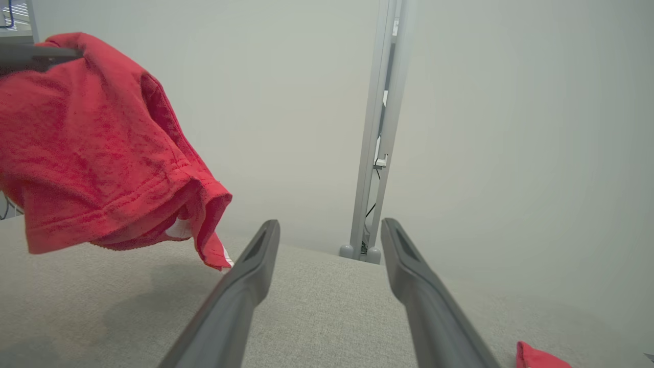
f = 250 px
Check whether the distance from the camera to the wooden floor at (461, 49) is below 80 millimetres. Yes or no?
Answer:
No wooden floor in view
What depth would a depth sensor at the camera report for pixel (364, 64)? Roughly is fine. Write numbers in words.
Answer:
Five hundred forty-six millimetres
